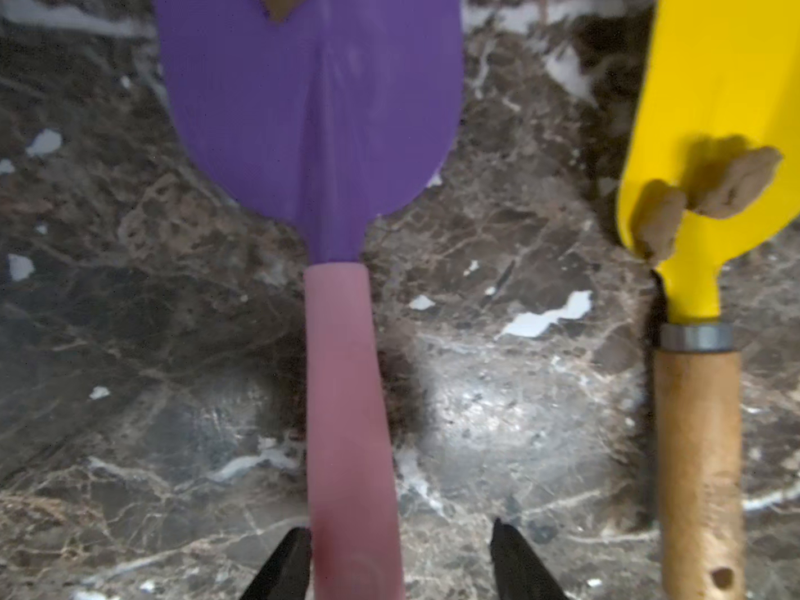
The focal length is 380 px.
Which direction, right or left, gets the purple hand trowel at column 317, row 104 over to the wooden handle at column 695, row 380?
right
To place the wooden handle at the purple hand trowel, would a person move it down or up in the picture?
up
